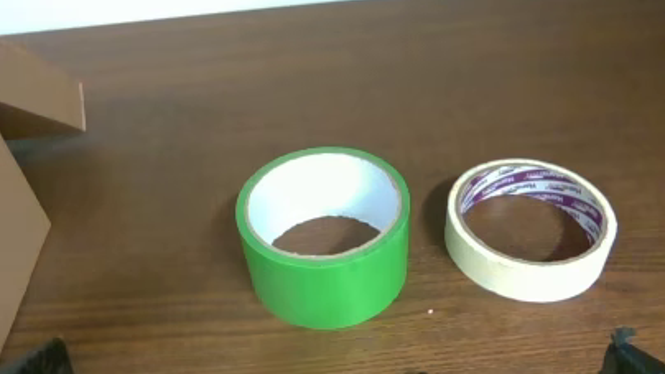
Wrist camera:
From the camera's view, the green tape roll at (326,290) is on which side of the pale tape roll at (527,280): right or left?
left
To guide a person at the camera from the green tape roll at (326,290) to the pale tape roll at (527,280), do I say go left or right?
right
